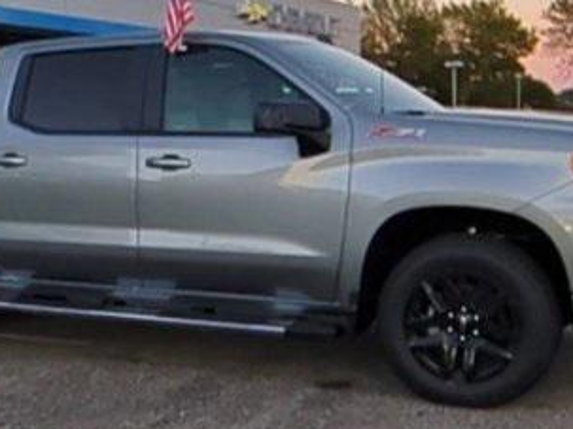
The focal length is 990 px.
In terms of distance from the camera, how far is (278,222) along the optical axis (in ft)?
18.3

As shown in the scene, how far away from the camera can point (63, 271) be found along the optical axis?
20.3 ft

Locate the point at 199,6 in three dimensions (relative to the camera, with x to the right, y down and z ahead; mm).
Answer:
(-2277, -5437, 25711)

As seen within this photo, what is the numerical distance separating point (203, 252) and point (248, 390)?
841 mm

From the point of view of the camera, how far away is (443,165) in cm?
526

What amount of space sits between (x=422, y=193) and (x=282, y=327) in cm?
106

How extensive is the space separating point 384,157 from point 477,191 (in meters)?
0.53

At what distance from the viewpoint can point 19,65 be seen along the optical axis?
647 cm

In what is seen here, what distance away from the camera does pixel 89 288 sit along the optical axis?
614 cm

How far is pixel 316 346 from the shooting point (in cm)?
675

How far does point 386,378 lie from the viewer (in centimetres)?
592

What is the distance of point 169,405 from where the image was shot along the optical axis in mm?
5408

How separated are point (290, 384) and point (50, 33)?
1698 cm

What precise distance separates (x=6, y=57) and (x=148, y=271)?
6.02 feet

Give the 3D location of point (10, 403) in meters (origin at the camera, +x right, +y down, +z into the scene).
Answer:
(-1.56, 1.07, 5.47)

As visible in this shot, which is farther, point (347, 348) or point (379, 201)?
point (347, 348)

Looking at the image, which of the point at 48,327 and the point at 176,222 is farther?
the point at 48,327

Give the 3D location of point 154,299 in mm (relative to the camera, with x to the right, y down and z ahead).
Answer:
(-801, 515, 5925)

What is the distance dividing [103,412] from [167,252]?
106 cm

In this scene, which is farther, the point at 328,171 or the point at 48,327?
the point at 48,327

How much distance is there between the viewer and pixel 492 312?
532 cm
